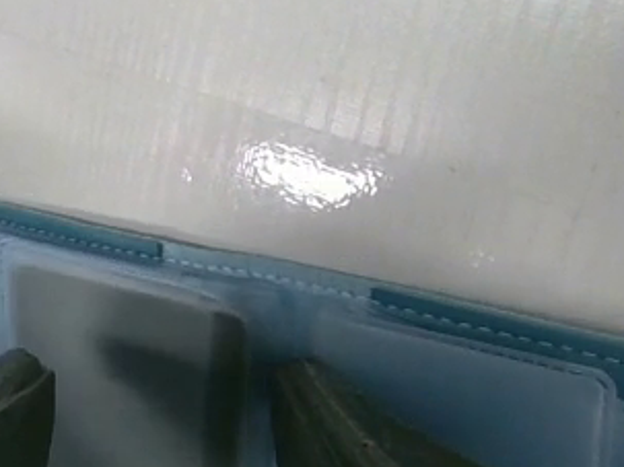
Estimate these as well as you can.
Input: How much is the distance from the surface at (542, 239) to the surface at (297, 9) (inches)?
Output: 2.1 inches
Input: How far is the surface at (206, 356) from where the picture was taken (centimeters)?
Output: 15.0 centimeters
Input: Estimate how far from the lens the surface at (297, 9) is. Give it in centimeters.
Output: 13.7 centimeters
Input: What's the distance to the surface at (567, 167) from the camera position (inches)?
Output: 5.0 inches
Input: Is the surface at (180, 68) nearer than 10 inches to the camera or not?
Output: yes
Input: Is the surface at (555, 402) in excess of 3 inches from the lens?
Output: yes
